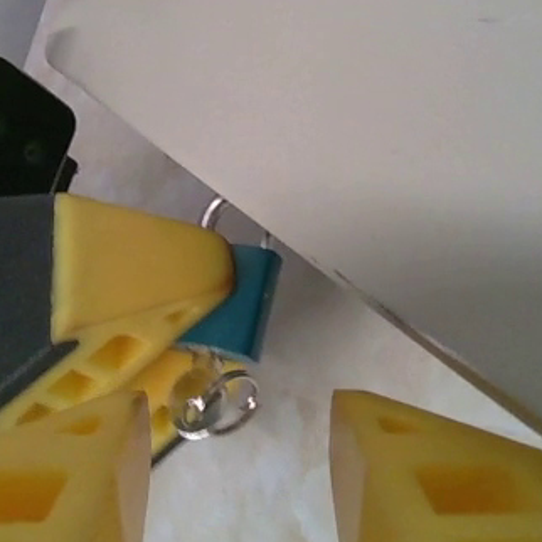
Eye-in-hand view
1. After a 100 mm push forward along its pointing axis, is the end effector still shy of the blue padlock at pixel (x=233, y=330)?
No
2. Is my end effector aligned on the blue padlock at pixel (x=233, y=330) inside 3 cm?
Yes
